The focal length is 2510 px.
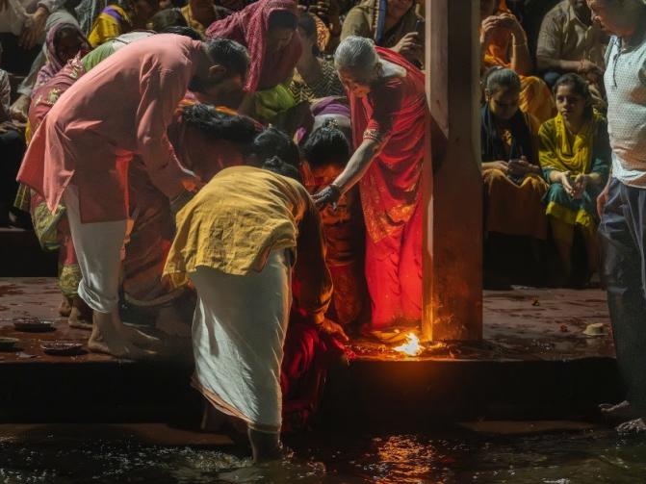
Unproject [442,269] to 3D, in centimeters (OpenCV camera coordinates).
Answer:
(57, 13, 1199)

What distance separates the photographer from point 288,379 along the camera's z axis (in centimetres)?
1051

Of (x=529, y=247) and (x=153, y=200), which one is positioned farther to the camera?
(x=529, y=247)

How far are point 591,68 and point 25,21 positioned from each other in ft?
13.4

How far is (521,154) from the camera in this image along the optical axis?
16.2m

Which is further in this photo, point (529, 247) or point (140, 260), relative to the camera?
point (529, 247)

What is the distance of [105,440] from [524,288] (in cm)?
550

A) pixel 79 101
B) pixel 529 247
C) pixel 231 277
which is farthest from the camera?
pixel 529 247

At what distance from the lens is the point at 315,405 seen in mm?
10726

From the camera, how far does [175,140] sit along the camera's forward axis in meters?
11.9

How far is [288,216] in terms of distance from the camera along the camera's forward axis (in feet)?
31.0

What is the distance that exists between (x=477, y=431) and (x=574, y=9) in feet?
25.3

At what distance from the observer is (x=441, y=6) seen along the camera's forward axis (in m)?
11.7

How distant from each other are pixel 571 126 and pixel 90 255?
18.6ft

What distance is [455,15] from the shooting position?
11707mm

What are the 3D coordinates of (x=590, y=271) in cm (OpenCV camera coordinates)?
(168, 19, 1575)

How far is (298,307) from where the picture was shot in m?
10.4

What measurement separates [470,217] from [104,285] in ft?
6.15

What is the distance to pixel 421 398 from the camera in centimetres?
1119

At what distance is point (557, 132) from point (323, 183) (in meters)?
4.15

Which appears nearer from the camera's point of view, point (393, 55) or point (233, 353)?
point (233, 353)

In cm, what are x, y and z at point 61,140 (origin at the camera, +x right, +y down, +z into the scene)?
(-118, -45, 1127)

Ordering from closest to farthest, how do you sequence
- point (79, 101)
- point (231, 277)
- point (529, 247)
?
1. point (231, 277)
2. point (79, 101)
3. point (529, 247)
